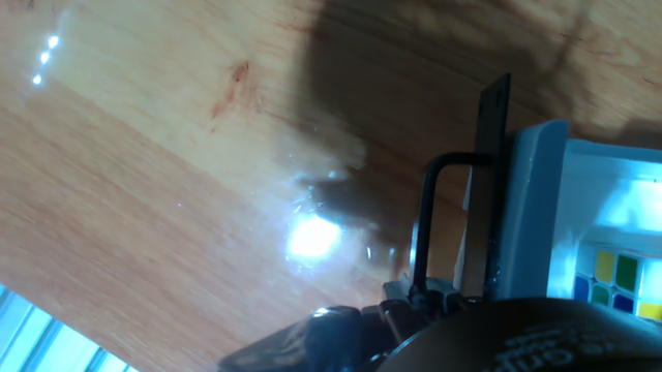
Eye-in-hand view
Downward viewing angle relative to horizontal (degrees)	87
